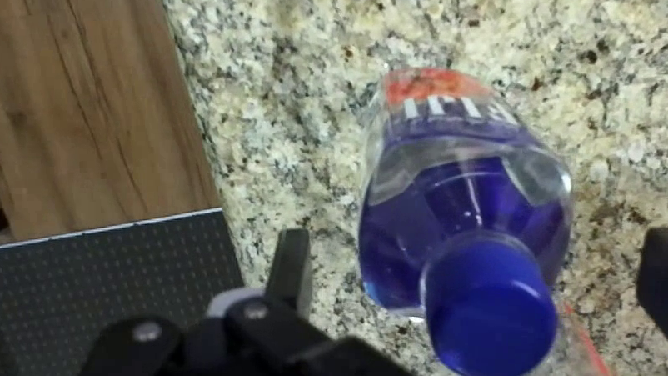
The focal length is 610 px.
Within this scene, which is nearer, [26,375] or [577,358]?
[577,358]

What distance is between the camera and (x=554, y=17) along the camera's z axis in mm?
283

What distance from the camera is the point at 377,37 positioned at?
29.2 cm

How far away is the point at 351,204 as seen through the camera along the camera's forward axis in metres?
0.324

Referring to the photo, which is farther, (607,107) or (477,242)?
(607,107)

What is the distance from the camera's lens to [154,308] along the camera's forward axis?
4.444 ft

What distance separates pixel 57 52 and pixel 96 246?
40.2 cm

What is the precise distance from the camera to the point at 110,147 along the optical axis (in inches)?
48.34

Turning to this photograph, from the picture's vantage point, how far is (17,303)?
1376mm

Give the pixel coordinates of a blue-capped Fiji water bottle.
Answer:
(466, 225)

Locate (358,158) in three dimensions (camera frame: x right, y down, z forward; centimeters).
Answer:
(1.3, -1.5, 31.4)

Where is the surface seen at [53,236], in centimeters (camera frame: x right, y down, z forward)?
(-58.4, 10.1, 130.9)

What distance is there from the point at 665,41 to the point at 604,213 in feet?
0.297

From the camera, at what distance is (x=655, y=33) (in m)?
0.283

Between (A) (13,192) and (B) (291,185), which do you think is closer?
(B) (291,185)

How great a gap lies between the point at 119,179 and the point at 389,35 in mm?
1064

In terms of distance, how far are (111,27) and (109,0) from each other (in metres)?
0.048

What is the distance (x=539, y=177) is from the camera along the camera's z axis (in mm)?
175
